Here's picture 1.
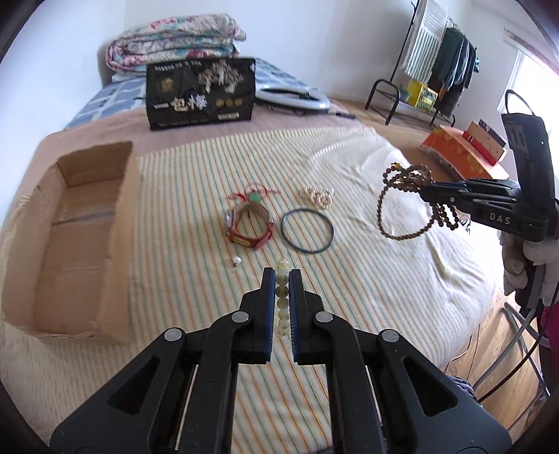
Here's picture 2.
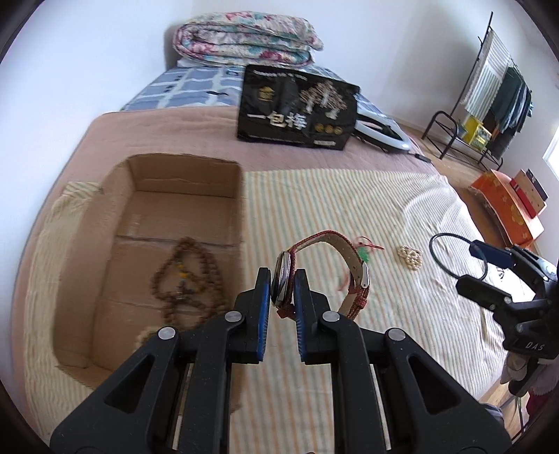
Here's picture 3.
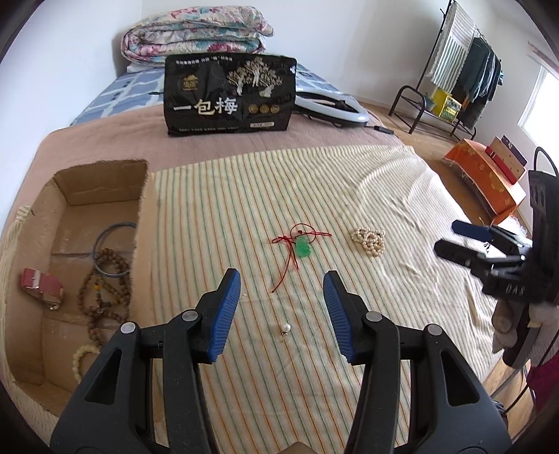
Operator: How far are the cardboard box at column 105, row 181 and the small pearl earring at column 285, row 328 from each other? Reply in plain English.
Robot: Just about 265 mm.
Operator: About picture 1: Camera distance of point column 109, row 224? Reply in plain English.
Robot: Around 213 mm.
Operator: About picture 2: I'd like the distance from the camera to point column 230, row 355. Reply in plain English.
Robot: Maybe 67 mm.
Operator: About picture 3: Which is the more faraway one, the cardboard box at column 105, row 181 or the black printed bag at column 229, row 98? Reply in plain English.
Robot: The black printed bag lies farther out.
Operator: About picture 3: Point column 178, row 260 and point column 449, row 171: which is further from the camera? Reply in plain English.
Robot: Farther: point column 449, row 171
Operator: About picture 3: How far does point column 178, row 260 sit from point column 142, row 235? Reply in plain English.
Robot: Best guess: 55 mm.
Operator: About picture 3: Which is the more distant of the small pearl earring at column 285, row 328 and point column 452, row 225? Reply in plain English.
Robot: It's point column 452, row 225.
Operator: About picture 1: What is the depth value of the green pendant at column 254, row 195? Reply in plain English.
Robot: Roughly 295 mm.
